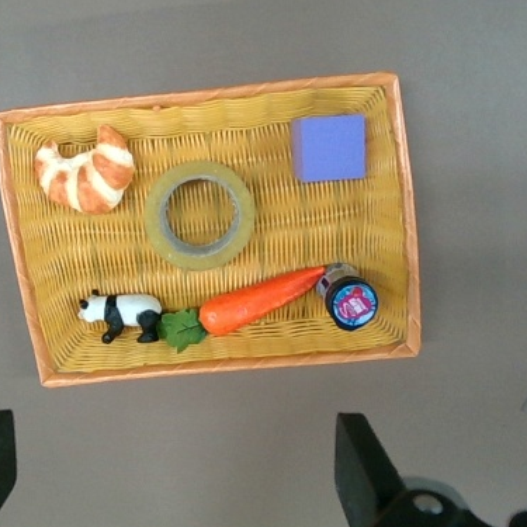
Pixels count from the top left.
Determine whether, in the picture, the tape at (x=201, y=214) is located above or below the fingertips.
above
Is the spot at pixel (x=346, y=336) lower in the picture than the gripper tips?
no
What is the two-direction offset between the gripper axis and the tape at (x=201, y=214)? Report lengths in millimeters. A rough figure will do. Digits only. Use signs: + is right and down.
[1, -51]
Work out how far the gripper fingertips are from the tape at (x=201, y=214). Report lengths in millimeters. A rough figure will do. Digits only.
442
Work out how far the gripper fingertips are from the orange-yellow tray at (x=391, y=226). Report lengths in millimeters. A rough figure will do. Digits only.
438
